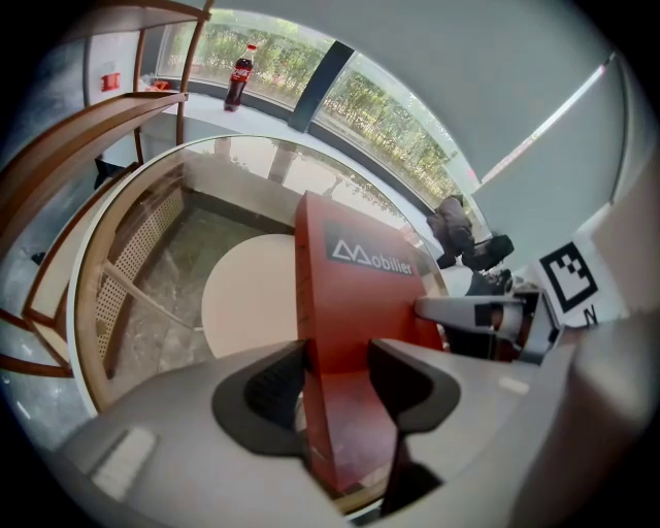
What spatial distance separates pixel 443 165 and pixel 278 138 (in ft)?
2.875

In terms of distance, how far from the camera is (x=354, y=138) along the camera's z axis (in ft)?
2.048

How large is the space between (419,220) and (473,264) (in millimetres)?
600

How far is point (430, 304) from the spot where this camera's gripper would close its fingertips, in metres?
0.094

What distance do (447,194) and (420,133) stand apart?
0.429m

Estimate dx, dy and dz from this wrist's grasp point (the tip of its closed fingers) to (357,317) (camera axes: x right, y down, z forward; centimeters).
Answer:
(0.8, -1.4, 0.0)

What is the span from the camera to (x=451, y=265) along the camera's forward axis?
78.7 cm

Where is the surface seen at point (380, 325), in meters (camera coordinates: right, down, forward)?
(0.036, 0.049, 0.116)

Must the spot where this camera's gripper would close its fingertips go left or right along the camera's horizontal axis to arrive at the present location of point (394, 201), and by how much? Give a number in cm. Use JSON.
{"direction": "right", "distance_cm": 26.0}

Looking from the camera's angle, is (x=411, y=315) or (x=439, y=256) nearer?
(x=411, y=315)

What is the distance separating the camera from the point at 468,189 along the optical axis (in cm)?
69.3

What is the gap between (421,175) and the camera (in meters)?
0.751

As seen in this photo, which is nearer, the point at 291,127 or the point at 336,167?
the point at 336,167

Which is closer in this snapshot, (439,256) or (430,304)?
(430,304)

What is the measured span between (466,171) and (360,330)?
42.38 inches

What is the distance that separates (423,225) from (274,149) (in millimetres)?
751

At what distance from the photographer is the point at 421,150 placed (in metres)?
0.633

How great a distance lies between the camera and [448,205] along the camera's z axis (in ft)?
2.432

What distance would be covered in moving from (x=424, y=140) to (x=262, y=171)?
2.605 feet

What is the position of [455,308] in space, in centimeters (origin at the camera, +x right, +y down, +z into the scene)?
(11.4, 4.3, 12.3)

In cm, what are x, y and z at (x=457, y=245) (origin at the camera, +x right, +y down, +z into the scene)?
(64.6, -9.5, 69.6)

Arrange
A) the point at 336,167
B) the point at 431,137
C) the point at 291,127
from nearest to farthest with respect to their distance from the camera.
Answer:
the point at 336,167, the point at 291,127, the point at 431,137

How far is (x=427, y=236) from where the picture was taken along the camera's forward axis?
67.9cm

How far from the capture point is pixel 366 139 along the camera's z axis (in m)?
0.629

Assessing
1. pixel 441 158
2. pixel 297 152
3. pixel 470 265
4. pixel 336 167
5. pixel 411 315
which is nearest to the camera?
pixel 411 315

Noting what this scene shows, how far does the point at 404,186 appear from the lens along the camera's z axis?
29.06 inches
